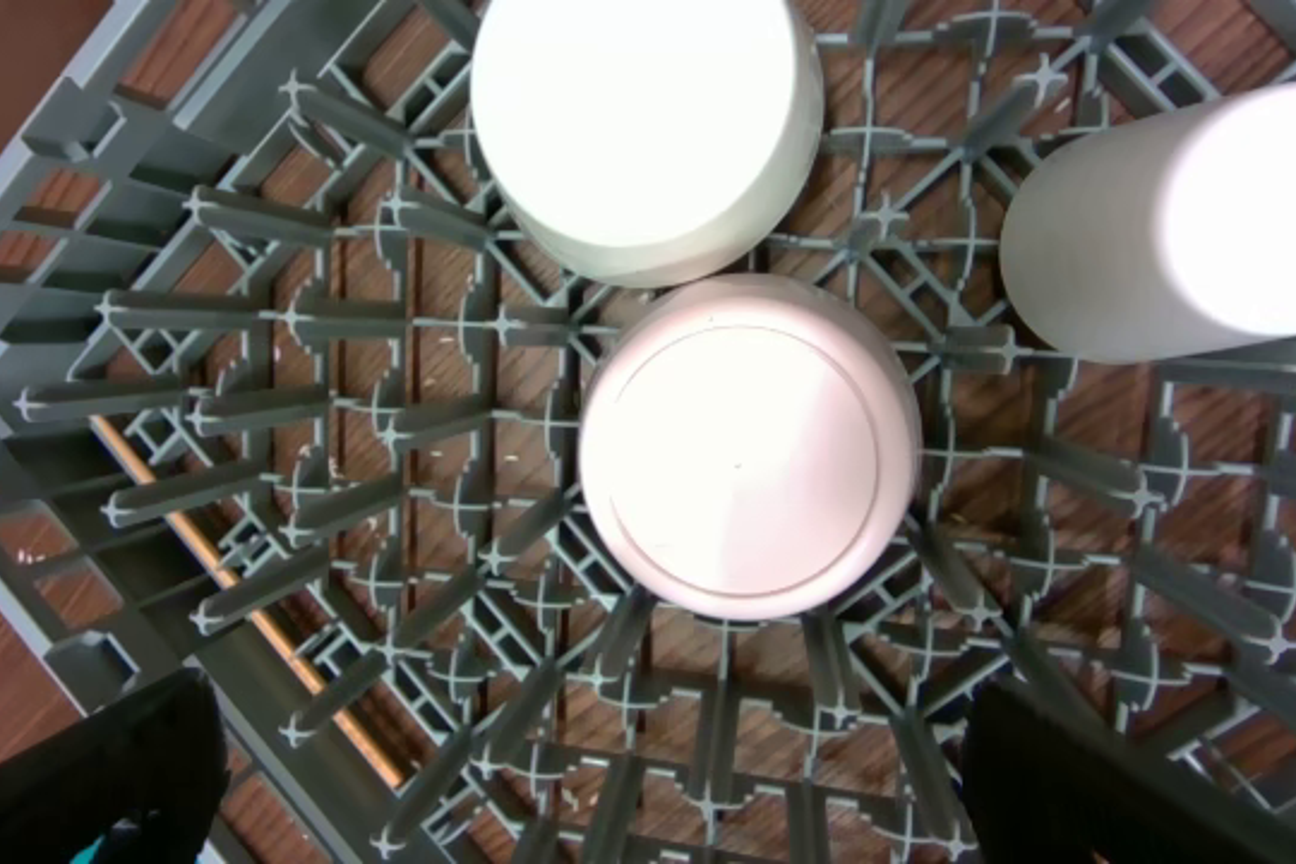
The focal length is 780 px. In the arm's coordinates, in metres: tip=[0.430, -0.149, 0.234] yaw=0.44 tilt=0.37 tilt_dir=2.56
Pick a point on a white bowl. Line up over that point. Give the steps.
White bowl: at (750, 454)
Where the gripper would land: (686, 489)
Gap right in the image ≈ 0.019 m
Gap up in the image ≈ 0.011 m
Image right, in the arm's axes = (cos(yaw), sin(yaw)) = (cos(0.44), sin(0.44)) = (0.905, 0.426)
Image up, in the arm's axes = (-sin(yaw), cos(yaw)) = (-0.426, 0.905)
Move = gap right × image right + gap up × image up = 0.019 × (0.905, 0.426) + 0.011 × (-0.426, 0.905) = (0.013, 0.018) m
Goal = tip + move = (0.430, -0.149) + (0.013, 0.018) = (0.443, -0.131) m
Length of the move = √(0.013² + 0.018²) = 0.022 m
Lined up already (within 0.02 m)? 0.022 ≥ 0.02, so no
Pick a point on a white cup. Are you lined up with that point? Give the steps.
White cup: at (642, 97)
Where the gripper would land: (686, 489)
Gap right in the image ≈ -0.015 m
Gap up in the image ≈ 0.115 m
Image right, in the arm's axes = (cos(yaw), sin(yaw)) = (cos(0.44), sin(0.44)) = (0.905, 0.426)
Image up, in the arm's axes = (-sin(yaw), cos(yaw)) = (-0.426, 0.905)
Move = gap right × image right + gap up × image up = -0.015 × (0.905, 0.426) + 0.115 × (-0.426, 0.905) = (-0.063, 0.098) m
Goal = tip + move = (0.430, -0.149) + (-0.063, 0.098) = (0.367, -0.051) m
Length of the move = √((-0.063)² + 0.098²) = 0.117 m
Lined up (within 0.02 m)? 0.117 ≥ 0.02, so no
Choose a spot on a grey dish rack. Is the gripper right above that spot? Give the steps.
Grey dish rack: at (30, 363)
Where the gripper would land: (686, 489)
Gap right in the image ≈ -0.301 m
Gap up in the image ≈ 0.033 m
Image right, in the arm's axes = (cos(yaw), sin(yaw)) = (cos(0.44), sin(0.44)) = (0.905, 0.426)
Image up, in the arm's axes = (-sin(yaw), cos(yaw)) = (-0.426, 0.905)
Move = gap right × image right + gap up × image up = -0.301 × (0.905, 0.426) + 0.033 × (-0.426, 0.905) = (-0.286, -0.098) m
Goal = tip + move = (0.430, -0.149) + (-0.286, -0.098) = (0.144, -0.247) m
Length of the move = √((-0.286)² + (-0.098)²) = 0.302 m
Lined up (within 0.02 m)? 0.302 ≥ 0.02, so no
